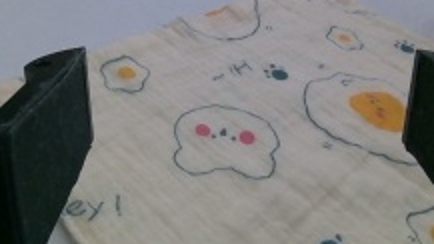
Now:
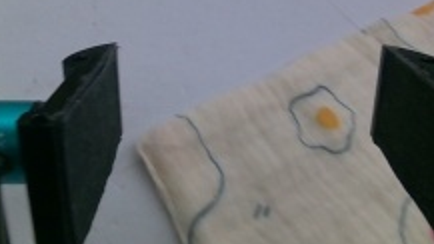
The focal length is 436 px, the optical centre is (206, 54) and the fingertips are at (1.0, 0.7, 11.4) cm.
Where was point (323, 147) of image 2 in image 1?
[122, 89]
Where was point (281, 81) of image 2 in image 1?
[95, 54]
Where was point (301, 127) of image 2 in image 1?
[107, 79]
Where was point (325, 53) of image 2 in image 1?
[132, 38]
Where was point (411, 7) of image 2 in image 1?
[204, 11]
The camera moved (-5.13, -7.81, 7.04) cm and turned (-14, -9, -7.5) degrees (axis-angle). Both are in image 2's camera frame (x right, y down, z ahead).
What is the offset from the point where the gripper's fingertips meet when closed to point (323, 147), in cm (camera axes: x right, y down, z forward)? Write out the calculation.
Same point in image 1: (122, 89)
Lens distortion: small
Corrected for the turn = (122, 89) rotated by (14, 9, 7.5) degrees = (194, -25)
Disparity in y = -25 - 147 = -172 px
Pixels from centre = -25 - 54 = -79 px
Depth = (focal length * move down - pixels from centre * move ahead) / disparity = (436 * (-7.81) - (-79) * 7.04) / (-172) = (-3405.16 - (-556.16)) / (-172) = -2849 / (-172) = 16.6 cm
Right of the camera = (x - centre x) * depth / focal length = (323 - 206) * 16.6 / 436 = 4.5 cm
Down from the camera = (y - centre y) * depth / focal length = (147 - 54) * 16.6 / 436 = 3.5 cm
Offset = (right, down, depth) - fingertips = (4.5, 3.5, 16.6) - (1.0, 0.7, 11.4) = (3.5, 2.8, 5.2) cm
If I closed now, would that point be between the fingertips? no
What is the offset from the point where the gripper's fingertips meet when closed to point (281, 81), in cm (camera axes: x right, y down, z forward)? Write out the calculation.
Same point in image 1: (95, 54)
Lens distortion: small
Corrected for the turn = (95, 54) rotated by (14, 9, 7.5) degrees = (171, -63)
Disparity in y = -63 - 81 = -144 px
Pixels from centre = -63 - 54 = -117 px
Depth = (focal length * move down - pixels from centre * move ahead) / disparity = (436 * (-7.81) - (-117) * 7.04) / (-144) = (-3405.16 - (-823.68)) / (-144) = -2581.48 / (-144) = 17.9 cm
Right of the camera = (x - centre x) * depth / focal length = (281 - 206) * 17.9 / 436 = 3.1 cm
Down from the camera = (y - centre y) * depth / focal length = (81 - 54) * 17.9 / 436 = 1.1 cm
Offset = (right, down, depth) - fingertips = (3.1, 1.1, 17.9) - (1.0, 0.7, 11.4) = (2.1, 0.4, 6.5) cm
If I closed now, would that point be between the fingertips? no
